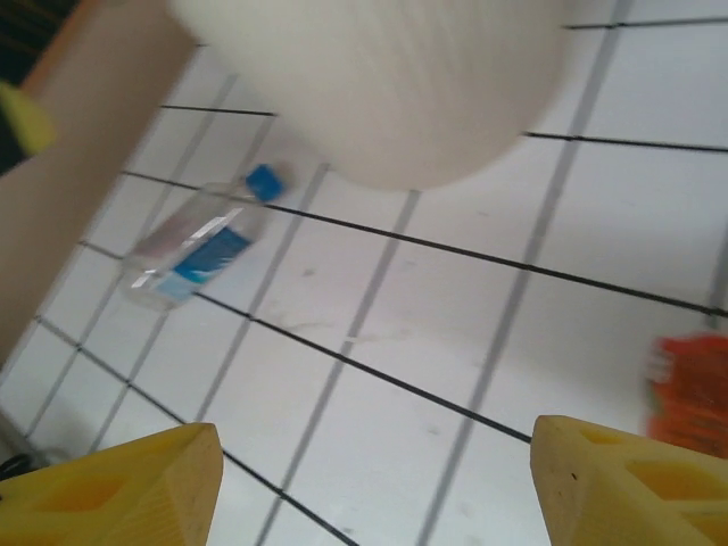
Question: Going by the photo, to move the blue-capped bottle to where the bin seen at (387, 80) is, would you go right or left?
Answer: right

Question: On screen, must the bin seen at (387, 80) move down or up to reach the blue-capped bottle?
Answer: down

Question: To end up at the bin seen at (387, 80), does the blue-capped bottle have to move farther from the camera or closer to it?
Answer: closer

